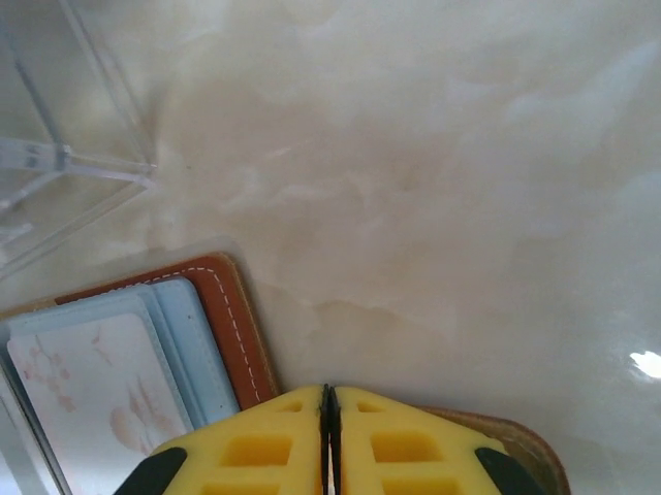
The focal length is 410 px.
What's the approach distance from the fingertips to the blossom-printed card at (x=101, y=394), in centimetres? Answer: The remaining forward travel before the fingers are even with the blossom-printed card at (x=101, y=394) is 1.0 centimetres.
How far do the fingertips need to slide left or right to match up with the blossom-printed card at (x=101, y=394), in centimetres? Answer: The lateral offset of the blossom-printed card at (x=101, y=394) from the gripper fingertips is 6.1 centimetres to the left.
